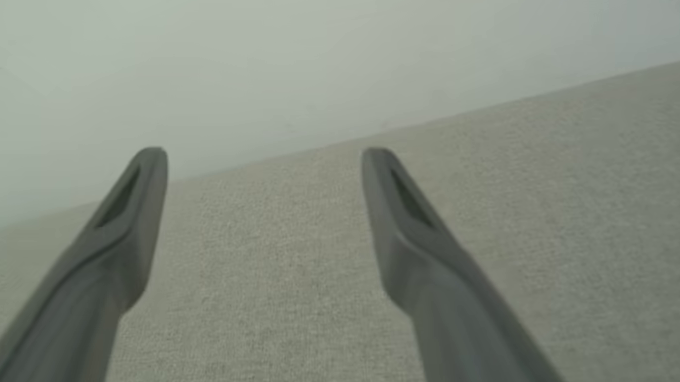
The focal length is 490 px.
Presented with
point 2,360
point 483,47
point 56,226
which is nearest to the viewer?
point 2,360

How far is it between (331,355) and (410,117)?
449 mm

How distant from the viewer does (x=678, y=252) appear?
0.279m

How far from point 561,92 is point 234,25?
37.6cm

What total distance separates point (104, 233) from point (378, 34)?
1.876 ft

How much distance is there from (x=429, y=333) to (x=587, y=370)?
0.194 m

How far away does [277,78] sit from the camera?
2.089 ft

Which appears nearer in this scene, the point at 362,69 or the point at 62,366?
the point at 62,366

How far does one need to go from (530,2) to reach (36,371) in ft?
2.094

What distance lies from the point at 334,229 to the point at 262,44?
34.6 centimetres

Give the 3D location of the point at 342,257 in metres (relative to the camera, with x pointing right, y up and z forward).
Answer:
(0.000, -0.042, 0.331)

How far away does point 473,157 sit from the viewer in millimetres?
390

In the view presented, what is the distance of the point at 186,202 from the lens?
46.0 cm

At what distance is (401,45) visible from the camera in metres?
0.616

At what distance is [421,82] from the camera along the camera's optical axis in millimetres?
643

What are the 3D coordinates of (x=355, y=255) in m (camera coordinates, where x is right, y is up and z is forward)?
(0.009, -0.041, 0.329)

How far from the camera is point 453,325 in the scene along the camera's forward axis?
75mm

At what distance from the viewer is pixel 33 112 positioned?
2.179 feet

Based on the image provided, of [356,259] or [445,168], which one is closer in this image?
[356,259]

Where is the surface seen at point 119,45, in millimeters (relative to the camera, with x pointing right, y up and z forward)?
(-297, 196, 608)

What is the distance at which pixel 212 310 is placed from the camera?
0.321 metres

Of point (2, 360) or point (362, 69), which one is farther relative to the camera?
point (362, 69)

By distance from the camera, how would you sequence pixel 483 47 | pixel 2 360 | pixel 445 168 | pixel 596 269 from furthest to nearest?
pixel 483 47 → pixel 445 168 → pixel 596 269 → pixel 2 360
